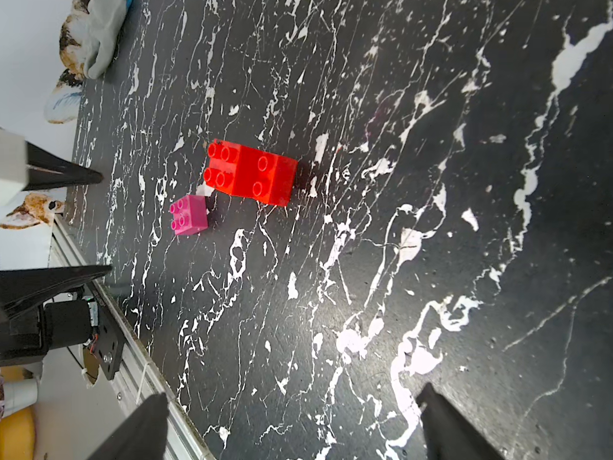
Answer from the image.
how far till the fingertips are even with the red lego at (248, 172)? ~151 millimeters
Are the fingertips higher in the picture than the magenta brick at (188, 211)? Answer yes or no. no
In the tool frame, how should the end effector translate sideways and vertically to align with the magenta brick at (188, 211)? left 108 millimeters / down 47 millimeters
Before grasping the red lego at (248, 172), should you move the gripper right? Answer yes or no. no
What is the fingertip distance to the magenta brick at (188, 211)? ~259 millimeters
